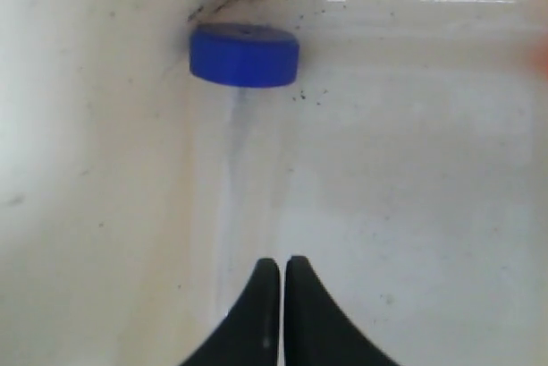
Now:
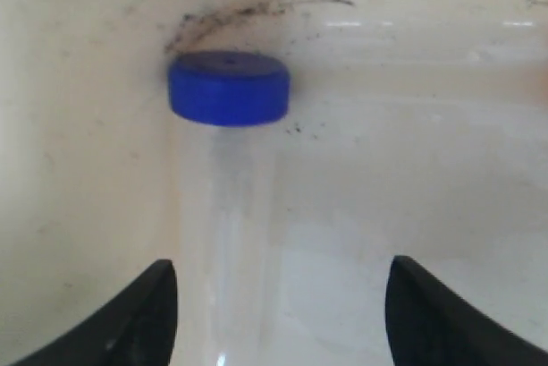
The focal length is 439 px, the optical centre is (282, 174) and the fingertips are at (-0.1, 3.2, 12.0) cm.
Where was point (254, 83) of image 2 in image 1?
[268, 49]
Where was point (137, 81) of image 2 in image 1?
[163, 46]
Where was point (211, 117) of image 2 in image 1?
[229, 77]
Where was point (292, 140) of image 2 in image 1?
[297, 106]
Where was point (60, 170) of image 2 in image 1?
[98, 120]
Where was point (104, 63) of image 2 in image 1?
[140, 25]
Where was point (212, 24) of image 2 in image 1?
out of view
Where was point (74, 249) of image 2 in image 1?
[107, 194]
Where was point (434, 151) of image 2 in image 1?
[423, 117]
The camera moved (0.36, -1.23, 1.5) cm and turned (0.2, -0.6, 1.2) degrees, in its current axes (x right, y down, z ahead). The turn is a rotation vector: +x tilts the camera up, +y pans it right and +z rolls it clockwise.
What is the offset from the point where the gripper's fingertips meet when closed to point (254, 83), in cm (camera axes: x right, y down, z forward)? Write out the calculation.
Same point in image 1: (268, 49)
Lens distortion: small
Corrected for the turn = (268, 49) rotated by (-0.2, 0.6, -1.2) degrees = (270, 51)
Disparity in y = 51 − 83 = -32 px
Pixels from centre = 51 − 174 = -123 px
Depth = (focal length × move down − pixels from centre × move ahead) ÷ disparity = (439 × (-1.23) − (-123) × 1.5) ÷ (-32) = (-539.97 − (-184.5)) ÷ (-32) = -355.47 ÷ (-32) = 11.1 cm
Right of the camera = (x − centre x) × depth ÷ focal length = (254 − 282) × 11.1 ÷ 439 = -0.7 cm
Down from the camera = (y − centre y) × depth ÷ focal length = (83 − 174) × 11.1 ÷ 439 = -2.3 cm
From the fingertips = (right, down, depth) − fingertips = (-0.7, -2.3, 11.1) − (-0.1, 3.2, 12.0) = (-0.6, -5.5, -0.9) cm
Between the fingers? no
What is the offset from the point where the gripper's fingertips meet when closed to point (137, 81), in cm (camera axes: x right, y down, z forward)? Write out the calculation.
Same point in image 1: (163, 46)
Lens distortion: small
Corrected for the turn = (163, 46) rotated by (-0.2, 0.6, -1.2) degrees = (165, 50)
Disparity in y = 50 − 81 = -31 px
Pixels from centre = 50 − 174 = -124 px
Depth = (focal length × move down − pixels from centre × move ahead) ÷ disparity = (439 × (-1.23) − (-124) × 1.5) ÷ (-31) = (-539.97 − (-186)) ÷ (-31) = -353.97 ÷ (-31) = 11.4 cm
Right of the camera = (x − centre x) × depth ÷ focal length = (137 − 282) × 11.4 ÷ 439 = -3.8 cm
Down from the camera = (y − centre y) × depth ÷ focal length = (81 − 174) × 11.4 ÷ 439 = -2.4 cm
From the fingertips = (right, down, depth) − fingertips = (-3.8, -2.4, 11.4) − (-0.1, 3.2, 12.0) = (-3.7, -5.6, -0.6) cm
Between the fingers? no
